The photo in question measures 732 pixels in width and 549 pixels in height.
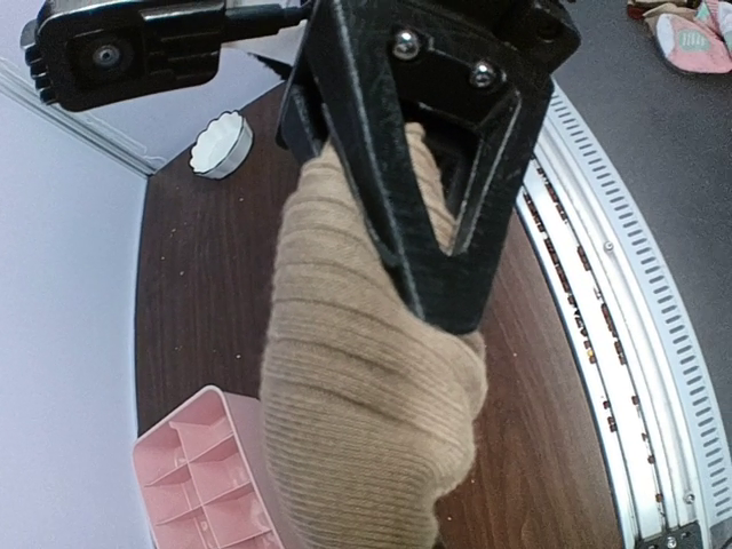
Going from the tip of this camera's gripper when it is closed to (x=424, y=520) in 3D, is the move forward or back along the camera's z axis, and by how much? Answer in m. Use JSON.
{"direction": "back", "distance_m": 0.031}

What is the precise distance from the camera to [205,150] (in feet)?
2.201

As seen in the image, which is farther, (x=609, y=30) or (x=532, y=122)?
(x=609, y=30)

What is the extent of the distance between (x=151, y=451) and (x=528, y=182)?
0.635 meters

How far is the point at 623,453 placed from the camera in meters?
0.296

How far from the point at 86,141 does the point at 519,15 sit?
0.977 m

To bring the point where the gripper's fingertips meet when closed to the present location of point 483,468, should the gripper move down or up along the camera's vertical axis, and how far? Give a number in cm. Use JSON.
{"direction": "down", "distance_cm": 13.2}

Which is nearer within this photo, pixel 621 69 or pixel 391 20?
pixel 391 20

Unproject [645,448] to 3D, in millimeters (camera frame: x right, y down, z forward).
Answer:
(260, 157, 287)

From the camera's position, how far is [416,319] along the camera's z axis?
0.067 meters

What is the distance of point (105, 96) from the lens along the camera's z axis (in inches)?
3.19

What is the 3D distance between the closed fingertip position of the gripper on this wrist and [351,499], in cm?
4.1

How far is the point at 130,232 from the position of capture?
75.6 cm

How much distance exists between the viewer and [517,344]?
14.75 inches

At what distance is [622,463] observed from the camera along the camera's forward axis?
29.3 cm

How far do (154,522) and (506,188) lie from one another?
593 mm

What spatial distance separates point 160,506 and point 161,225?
542 mm

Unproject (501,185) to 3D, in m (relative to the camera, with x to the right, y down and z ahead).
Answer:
(0.028, -0.023, 0.082)

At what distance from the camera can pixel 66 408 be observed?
1.602ft

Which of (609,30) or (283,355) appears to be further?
(609,30)

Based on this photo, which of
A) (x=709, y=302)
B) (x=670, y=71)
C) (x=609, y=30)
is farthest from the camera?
(x=609, y=30)

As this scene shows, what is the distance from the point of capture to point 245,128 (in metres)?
0.630

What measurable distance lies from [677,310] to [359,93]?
1.286 feet

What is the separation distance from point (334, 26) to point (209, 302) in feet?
1.894

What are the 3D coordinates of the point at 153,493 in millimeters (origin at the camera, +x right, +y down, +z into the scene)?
(-325, 303, 445)

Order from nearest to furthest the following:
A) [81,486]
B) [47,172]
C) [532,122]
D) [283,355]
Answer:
1. [283,355]
2. [532,122]
3. [81,486]
4. [47,172]

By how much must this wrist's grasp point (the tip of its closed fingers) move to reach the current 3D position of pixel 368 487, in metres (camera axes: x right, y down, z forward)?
(-0.002, -0.020, -0.036)
